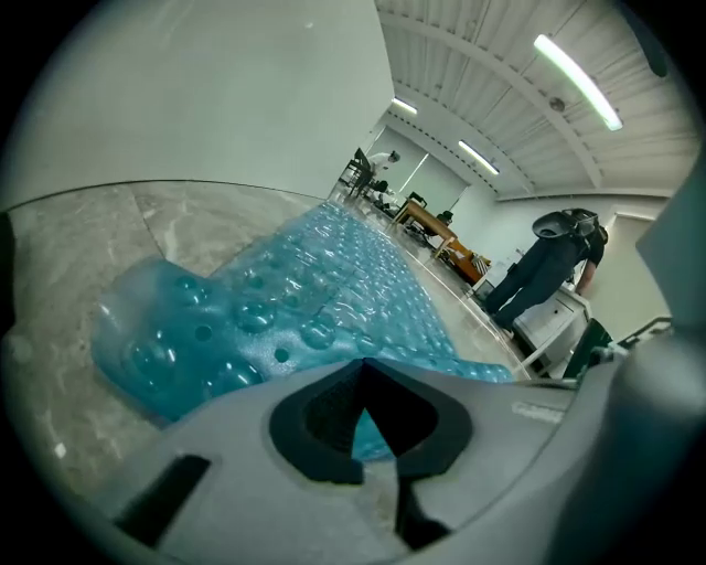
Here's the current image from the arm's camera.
deeper of the spot at pixel x=313, y=308 and the mat seen at x=331, y=287:
the mat seen at x=331, y=287
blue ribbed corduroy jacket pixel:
not in the image
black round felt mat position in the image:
not found
